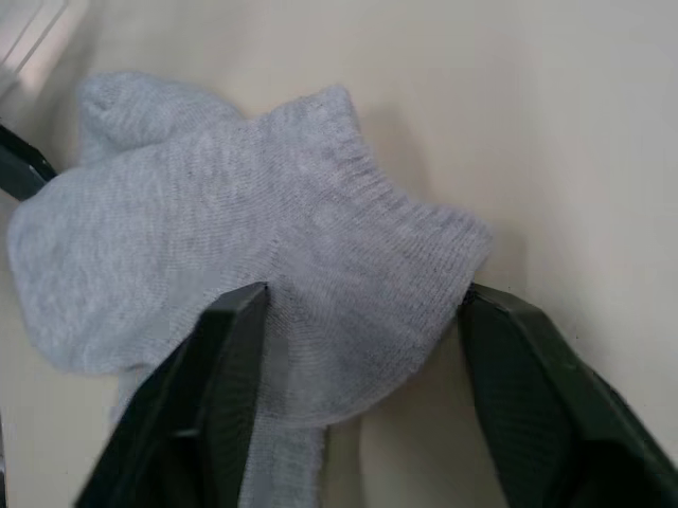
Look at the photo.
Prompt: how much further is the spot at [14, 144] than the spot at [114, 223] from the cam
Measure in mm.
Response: Estimated 40 mm.

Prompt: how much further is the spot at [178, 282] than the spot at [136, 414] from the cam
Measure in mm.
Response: Estimated 57 mm.

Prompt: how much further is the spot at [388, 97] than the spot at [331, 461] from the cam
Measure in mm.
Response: Estimated 27 mm.

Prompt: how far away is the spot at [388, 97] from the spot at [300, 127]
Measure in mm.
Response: The distance is about 32 mm.

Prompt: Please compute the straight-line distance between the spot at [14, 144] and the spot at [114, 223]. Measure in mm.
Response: It's about 84 mm.

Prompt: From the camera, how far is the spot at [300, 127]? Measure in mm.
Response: I'd say 106 mm.

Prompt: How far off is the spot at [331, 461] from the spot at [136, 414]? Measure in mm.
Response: Close to 50 mm.

